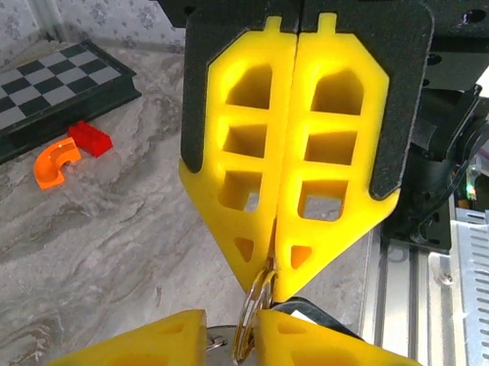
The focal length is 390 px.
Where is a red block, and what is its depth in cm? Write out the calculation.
Location: (94, 142)
Endpoints: (83, 150), (95, 129)
Span in the image = √((95 − 83)² + (150 − 129)²) = 24 px
Real span ≈ 3.5 cm
Depth = focal length × real span / span in the image = 390 × 3.5 / 24 = 56.9 cm
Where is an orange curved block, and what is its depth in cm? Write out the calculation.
Location: (64, 152)
Endpoints: (34, 175), (78, 151)
Span in the image = √((78 − 34)² + (175 − 151)²) = 50 px
Real span ≈ 6.6 cm
Depth = focal length × real span / span in the image = 390 × 6.6 / 50 = 51.5 cm
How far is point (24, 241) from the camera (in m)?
0.45
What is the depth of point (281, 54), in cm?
8.4
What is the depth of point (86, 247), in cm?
43.9
